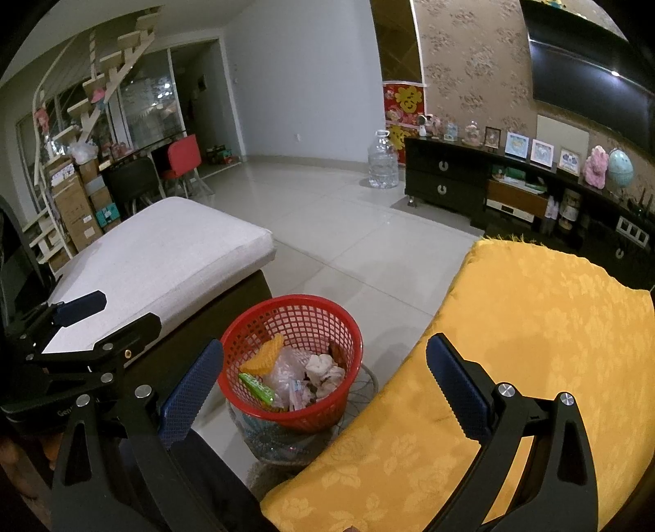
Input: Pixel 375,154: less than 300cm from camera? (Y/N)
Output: Y
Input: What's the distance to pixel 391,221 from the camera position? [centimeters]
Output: About 138.2cm.
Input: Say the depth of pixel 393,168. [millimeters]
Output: That's 1736mm.
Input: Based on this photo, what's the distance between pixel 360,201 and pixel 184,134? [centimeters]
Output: Best guess: 263.8cm.
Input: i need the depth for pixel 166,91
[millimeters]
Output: Roughly 2196mm.
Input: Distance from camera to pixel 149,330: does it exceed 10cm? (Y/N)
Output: Y
